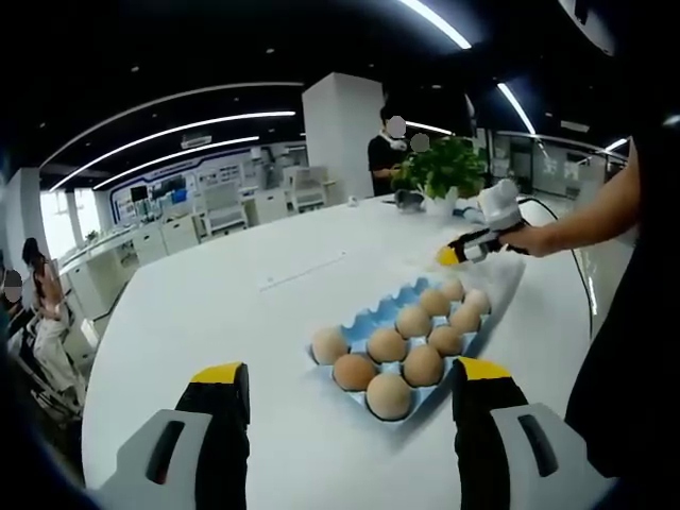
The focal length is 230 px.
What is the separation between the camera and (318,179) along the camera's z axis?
9.469 feet

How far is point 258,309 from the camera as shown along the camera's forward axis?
1.257 ft

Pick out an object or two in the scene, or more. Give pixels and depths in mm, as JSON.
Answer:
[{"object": "round white table", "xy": [213, 307], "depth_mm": 394}, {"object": "white tray", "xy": [507, 279], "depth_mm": 380}, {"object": "blue egg tray", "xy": [385, 311], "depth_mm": 316}, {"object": "potted plant", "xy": [441, 170], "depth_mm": 716}]

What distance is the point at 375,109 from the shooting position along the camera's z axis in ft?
10.357

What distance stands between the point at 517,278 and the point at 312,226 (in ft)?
2.342

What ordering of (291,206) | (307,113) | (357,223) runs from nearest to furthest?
(357,223) → (291,206) → (307,113)

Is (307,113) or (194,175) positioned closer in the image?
(307,113)

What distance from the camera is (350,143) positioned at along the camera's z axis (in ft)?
10.027

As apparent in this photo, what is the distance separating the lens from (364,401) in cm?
17.6

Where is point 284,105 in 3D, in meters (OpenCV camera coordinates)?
(-1.392, -3.415, 4.071)

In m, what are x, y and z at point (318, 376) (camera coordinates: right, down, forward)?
(-0.034, 0.142, 0.245)

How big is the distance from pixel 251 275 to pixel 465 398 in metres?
0.526

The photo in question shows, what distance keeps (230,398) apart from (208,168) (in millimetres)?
7128

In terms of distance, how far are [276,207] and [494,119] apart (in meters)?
5.193

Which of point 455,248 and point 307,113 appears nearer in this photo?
point 455,248

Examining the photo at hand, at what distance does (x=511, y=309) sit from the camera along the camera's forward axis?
0.982 feet

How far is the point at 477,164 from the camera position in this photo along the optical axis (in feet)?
2.458

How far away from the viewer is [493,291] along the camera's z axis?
1.167 feet
